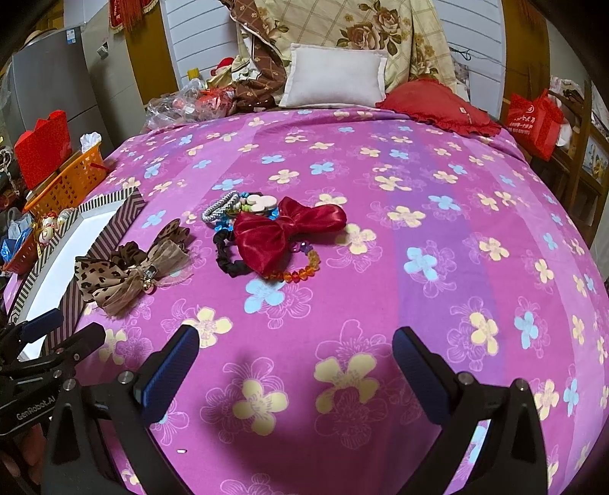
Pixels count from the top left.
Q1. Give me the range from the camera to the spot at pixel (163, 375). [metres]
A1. 0.070 metres

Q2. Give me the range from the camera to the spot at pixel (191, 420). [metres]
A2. 0.126 metres

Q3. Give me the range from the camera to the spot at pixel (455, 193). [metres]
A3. 0.263 metres

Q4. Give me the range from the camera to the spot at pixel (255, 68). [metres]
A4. 0.737 metres

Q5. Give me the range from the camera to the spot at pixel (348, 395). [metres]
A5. 0.132 metres

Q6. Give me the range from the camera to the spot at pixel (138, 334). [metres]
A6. 0.176 metres

